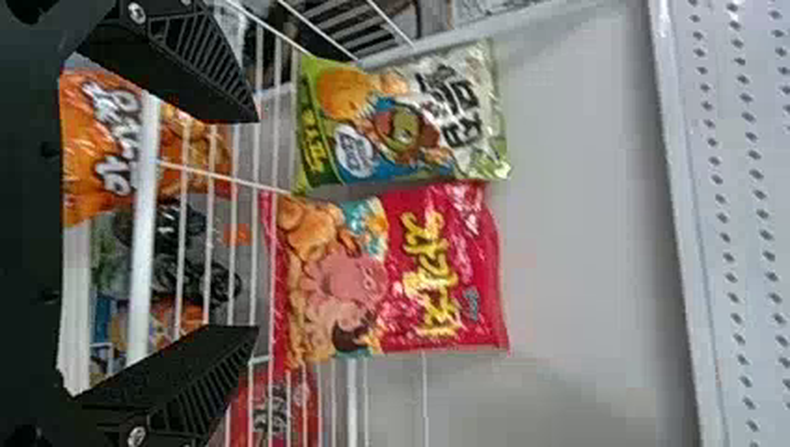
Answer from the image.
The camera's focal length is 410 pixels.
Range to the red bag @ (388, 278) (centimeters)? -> 38.2 cm
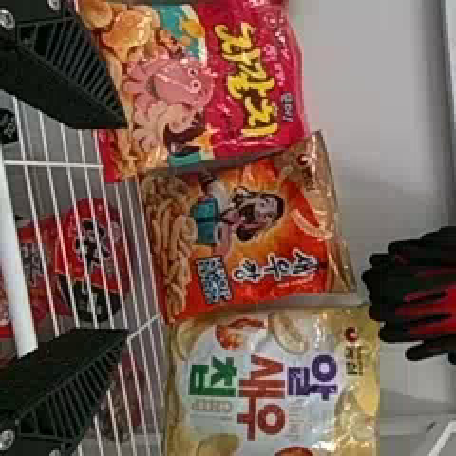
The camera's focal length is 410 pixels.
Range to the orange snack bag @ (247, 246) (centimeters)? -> 42.9 cm
